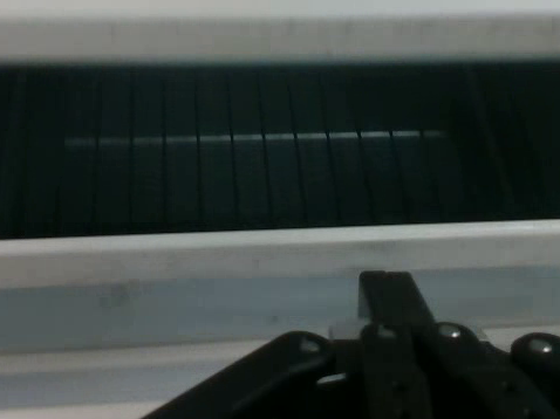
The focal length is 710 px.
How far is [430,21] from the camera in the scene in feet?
0.706

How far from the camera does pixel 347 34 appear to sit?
0.216m

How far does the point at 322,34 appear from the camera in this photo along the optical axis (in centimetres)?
21.5

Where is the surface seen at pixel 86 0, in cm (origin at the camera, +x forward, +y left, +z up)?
(20.4, 5.6, 6.1)

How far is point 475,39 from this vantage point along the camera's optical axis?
0.222 meters

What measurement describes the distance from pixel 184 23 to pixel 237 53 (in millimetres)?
20

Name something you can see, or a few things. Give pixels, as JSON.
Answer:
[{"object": "wire rack", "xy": [247, 144]}]

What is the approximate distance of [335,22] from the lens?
212mm

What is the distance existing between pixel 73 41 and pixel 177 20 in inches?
1.24

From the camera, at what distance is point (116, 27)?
0.674 ft

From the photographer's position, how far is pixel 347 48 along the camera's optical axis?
220 mm

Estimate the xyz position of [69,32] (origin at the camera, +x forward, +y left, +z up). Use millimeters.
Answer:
(205, 61, 52)

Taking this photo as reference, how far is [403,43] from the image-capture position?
0.725ft
